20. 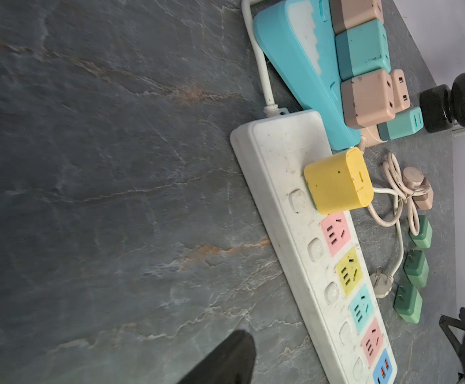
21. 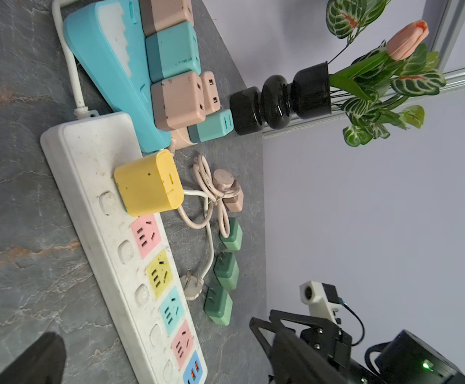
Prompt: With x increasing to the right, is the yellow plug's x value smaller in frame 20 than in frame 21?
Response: no

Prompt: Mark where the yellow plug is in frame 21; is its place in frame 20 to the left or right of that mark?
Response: right

